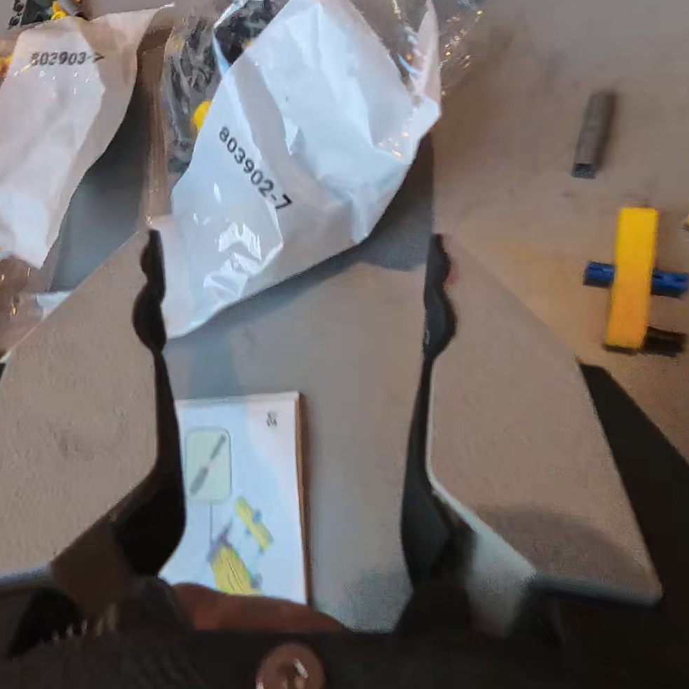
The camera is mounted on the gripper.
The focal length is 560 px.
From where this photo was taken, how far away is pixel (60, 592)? 0.063 m
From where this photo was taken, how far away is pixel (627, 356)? 0.159 m
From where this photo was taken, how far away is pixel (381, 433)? 0.169 m
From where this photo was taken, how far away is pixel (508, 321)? 0.104 m
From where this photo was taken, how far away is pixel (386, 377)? 0.172 m
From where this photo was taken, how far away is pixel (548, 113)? 0.176 m
